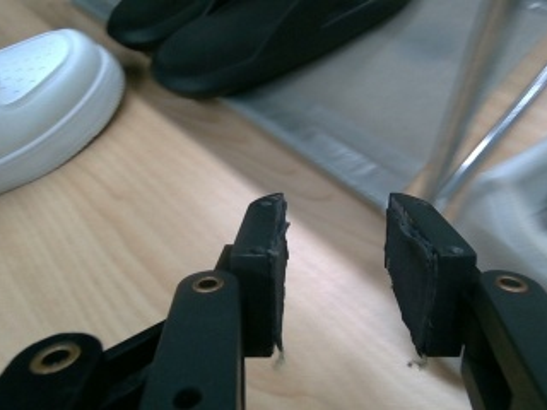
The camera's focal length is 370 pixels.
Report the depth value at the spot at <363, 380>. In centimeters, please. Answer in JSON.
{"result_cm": 18.7}
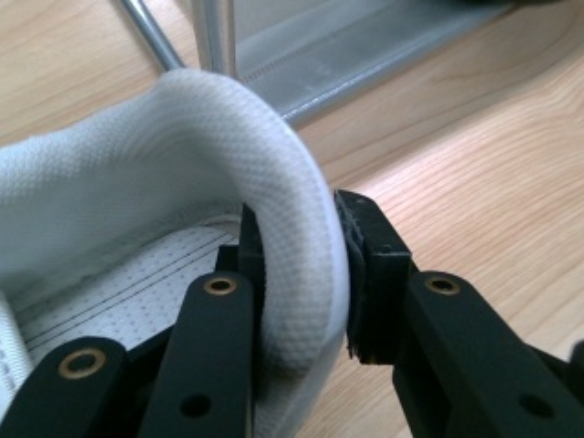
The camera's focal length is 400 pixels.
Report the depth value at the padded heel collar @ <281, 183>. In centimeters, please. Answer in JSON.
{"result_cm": 7.6}
